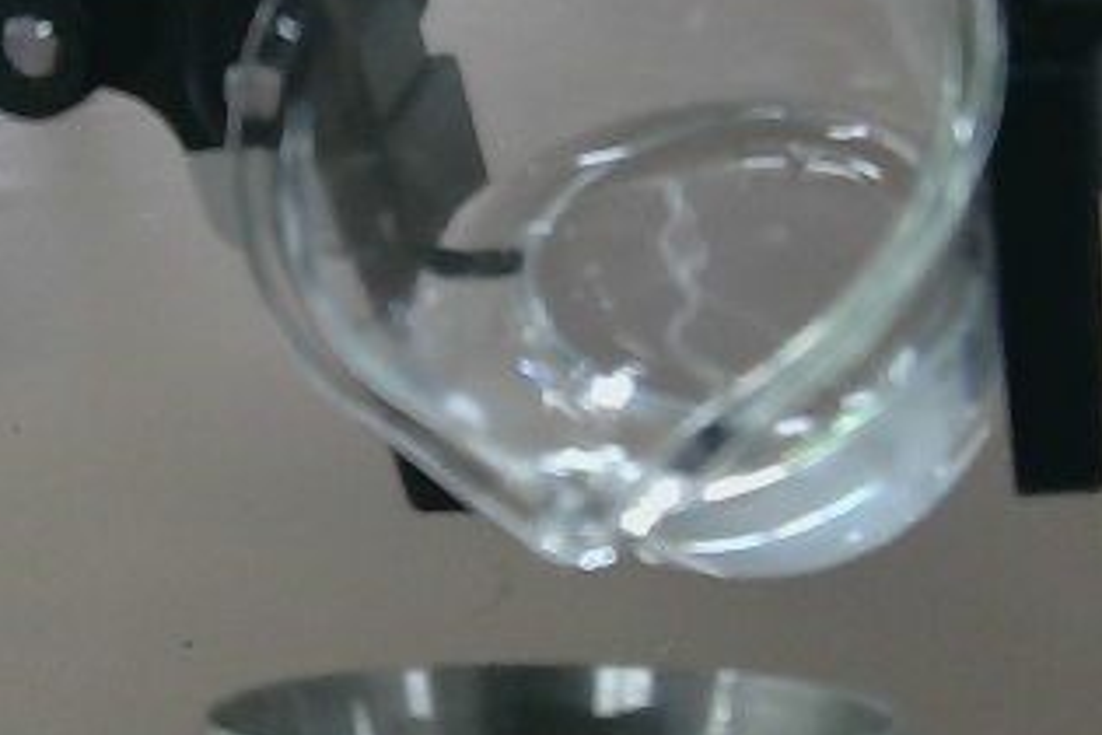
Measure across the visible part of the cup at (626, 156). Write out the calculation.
Actual span ≈ 5.8 cm
Opposite edges: (234, 147), (983, 165)
Apparent span = sqrt((983 - 234)^2 + (165 - 147)^2) = 749 px
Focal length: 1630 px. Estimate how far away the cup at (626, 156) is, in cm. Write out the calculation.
Depth = focal length * actual span / apparent span = 1630 * 5.8 / 749 = 12.6 cm
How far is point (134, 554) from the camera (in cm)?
54.9
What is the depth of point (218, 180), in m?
0.15
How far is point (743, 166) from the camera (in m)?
0.13
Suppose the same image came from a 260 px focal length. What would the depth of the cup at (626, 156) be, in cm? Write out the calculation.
Depth = focal length * actual span / apparent span = 260 * 5.8 / 749 = 2.0 cm
